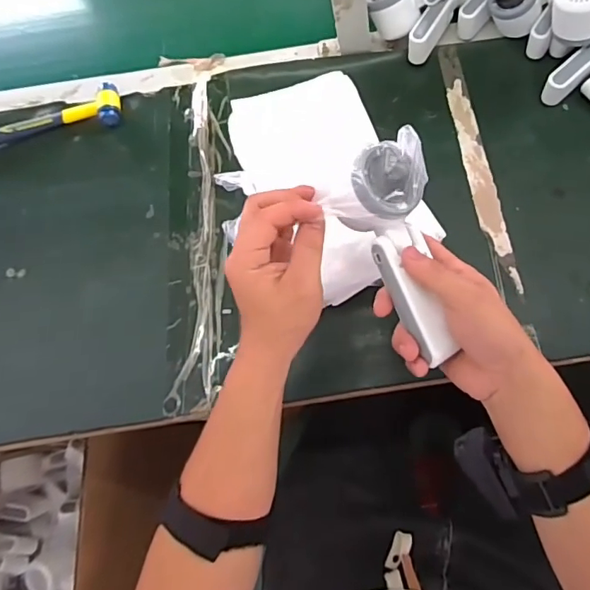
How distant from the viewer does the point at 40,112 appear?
0.670 meters

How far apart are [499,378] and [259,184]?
1.014 feet

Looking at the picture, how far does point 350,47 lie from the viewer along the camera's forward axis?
581 millimetres

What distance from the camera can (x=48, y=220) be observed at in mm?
623

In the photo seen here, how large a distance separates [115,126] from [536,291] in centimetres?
53.9

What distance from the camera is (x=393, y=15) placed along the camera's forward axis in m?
0.554

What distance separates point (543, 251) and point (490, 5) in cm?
31.2

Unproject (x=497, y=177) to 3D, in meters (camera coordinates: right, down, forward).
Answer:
(0.231, -0.134, 0.528)

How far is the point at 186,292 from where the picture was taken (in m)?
0.565

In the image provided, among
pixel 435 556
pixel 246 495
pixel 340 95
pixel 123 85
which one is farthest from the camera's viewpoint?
pixel 123 85

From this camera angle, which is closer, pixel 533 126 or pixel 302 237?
pixel 302 237

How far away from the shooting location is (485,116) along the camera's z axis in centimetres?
54.9

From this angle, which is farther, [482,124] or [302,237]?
[482,124]

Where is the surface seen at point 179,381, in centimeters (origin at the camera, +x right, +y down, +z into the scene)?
(-10.9, 7.8, 54.0)

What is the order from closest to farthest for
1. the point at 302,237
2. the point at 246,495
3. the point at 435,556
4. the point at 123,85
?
1. the point at 302,237
2. the point at 246,495
3. the point at 435,556
4. the point at 123,85

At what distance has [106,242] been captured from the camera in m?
0.601

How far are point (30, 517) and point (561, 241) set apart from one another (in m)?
0.914

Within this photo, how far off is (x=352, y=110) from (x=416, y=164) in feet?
0.650

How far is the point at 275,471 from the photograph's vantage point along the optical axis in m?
0.432

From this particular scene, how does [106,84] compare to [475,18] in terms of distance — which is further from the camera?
[106,84]

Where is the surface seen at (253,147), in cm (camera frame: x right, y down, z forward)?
(-4.4, -16.3, 53.6)

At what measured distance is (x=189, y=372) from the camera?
1.772 feet

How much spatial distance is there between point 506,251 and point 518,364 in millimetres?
196
